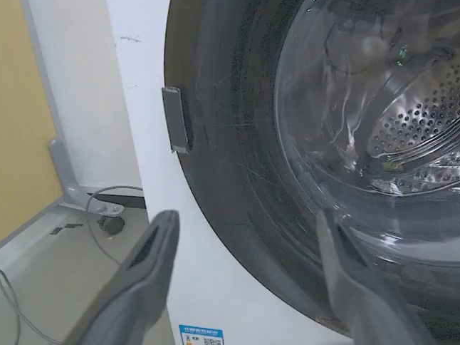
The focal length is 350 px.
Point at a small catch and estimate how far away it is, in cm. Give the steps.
Position in the image: (174, 119)
Edge pixels: (170, 87), (182, 153)
Size in the image = sqrt((182 - 170)**2 + (153 - 87)**2) = 67 px
Actual size ~ 6.1 cm
Distance = focal length * actual size / size in the image = 350 * 6.1 / 67 = 31.9 cm
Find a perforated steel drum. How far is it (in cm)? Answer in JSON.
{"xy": [429, 115], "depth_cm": 36.6}
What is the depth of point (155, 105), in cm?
35.2
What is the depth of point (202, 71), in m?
0.31
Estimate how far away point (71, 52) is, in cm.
89.0
